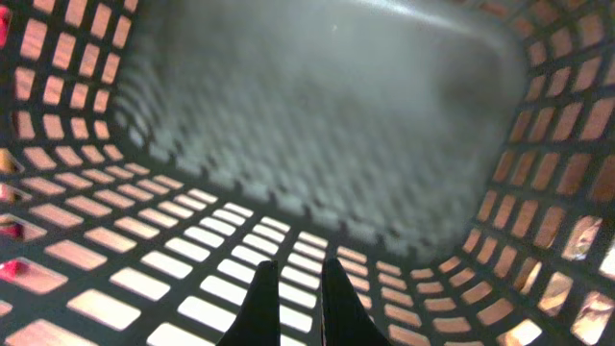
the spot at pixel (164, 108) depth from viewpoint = 31 centimeters
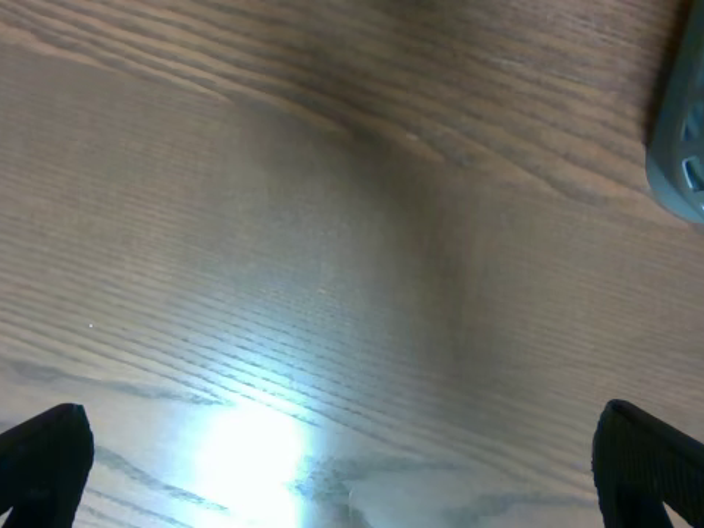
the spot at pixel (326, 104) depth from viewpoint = 29 centimeters
